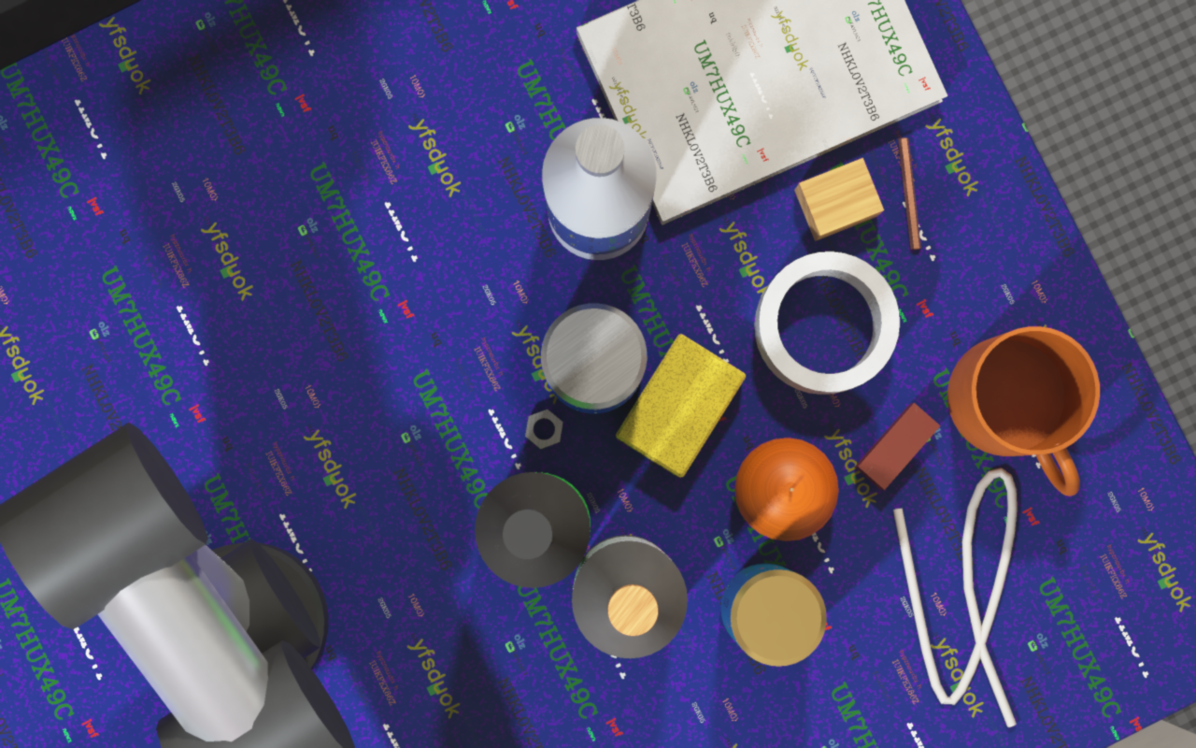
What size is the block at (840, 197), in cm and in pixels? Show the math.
Actual size ≈ 5.5 cm
Opposite edges: (803, 213), (873, 185)
Apparent size = √((873 − 803)² + (213 − 185)²) = 75 px
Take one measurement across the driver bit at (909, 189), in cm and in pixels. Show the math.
Actual size ≈ 8.3 cm
Opposite edges: (903, 139), (916, 249)
Apparent size = √((916 − 903)² + (249 − 139)²) = 111 px
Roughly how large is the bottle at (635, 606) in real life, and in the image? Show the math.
Actual size ≈ 7.9 cm
Opposite edges: (585, 556), (670, 641)
Apparent size = √((670 − 585)² + (641 − 556)²) = 120 px
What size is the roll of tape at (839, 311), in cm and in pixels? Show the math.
Actual size ≈ 10.5 cm
Opposite edges: (773, 372), (880, 275)
Apparent size = √((880 − 773)² + (372 − 275)²) = 144 px
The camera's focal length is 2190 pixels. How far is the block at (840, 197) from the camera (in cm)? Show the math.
Distance from the camera = focal length × actual size / apparent size = 2190 × 5.5 / 75 = 160.6 cm
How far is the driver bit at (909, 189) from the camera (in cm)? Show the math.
Distance from the camera = focal length × actual size / apparent size = 2190 × 8.3 / 111 = 163.8 cm
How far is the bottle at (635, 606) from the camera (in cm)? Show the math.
Distance from the camera = focal length × actual size / apparent size = 2190 × 7.9 / 120 = 144.2 cm
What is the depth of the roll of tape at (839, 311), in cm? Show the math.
Distance from the camera = focal length × actual size / apparent size = 2190 × 10.5 / 144 = 159.7 cm
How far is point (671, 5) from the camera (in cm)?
162.2
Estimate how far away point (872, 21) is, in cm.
162.2
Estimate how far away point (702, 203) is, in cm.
161.5
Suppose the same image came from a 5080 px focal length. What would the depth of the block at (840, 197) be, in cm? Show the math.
Distance from the camera = focal length × actual size / apparent size = 5080 × 5.5 / 75 = 372.5 cm
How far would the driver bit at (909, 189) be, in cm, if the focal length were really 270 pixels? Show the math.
Distance from the camera = focal length × actual size / apparent size = 270 × 8.3 / 111 = 20.2 cm
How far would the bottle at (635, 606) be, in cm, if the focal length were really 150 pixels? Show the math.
Distance from the camera = focal length × actual size / apparent size = 150 × 7.9 / 120 = 9.9 cm
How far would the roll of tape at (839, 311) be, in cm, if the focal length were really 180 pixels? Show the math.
Distance from the camera = focal length × actual size / apparent size = 180 × 10.5 / 144 = 13.1 cm
